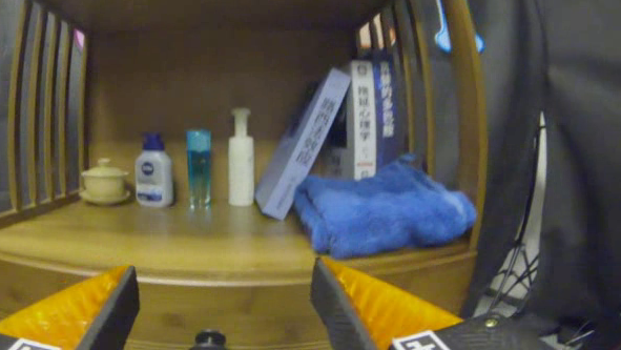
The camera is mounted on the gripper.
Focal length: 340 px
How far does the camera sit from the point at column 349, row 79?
473mm
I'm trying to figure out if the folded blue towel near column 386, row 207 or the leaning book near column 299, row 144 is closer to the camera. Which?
The folded blue towel
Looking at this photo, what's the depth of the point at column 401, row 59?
460mm
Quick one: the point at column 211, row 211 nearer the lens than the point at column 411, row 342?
No
